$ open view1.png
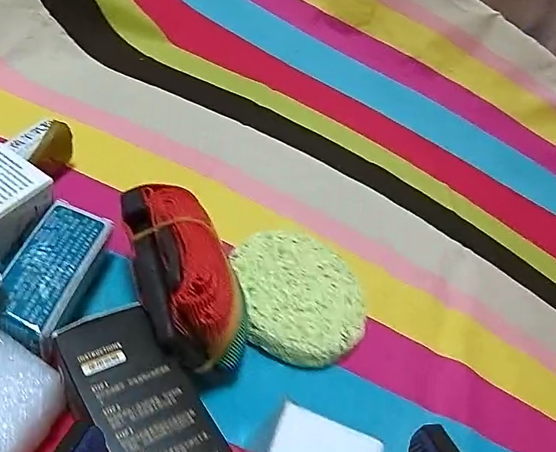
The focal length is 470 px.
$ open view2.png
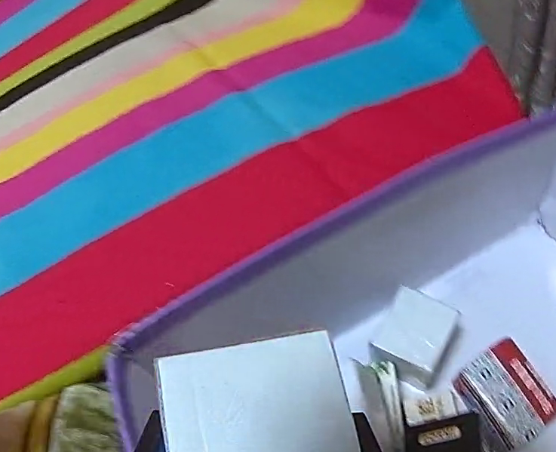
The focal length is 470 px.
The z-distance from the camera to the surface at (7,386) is 18.8 cm.
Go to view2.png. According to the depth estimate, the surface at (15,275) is 23.2 cm from the camera.
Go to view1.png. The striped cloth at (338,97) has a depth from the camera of 45.7 cm.
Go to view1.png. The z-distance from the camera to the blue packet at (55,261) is 17.5 cm.
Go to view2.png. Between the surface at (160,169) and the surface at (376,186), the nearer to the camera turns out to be the surface at (376,186).
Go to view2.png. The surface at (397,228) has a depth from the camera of 23.4 cm.
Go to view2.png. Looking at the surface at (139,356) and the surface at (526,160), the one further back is the surface at (526,160).
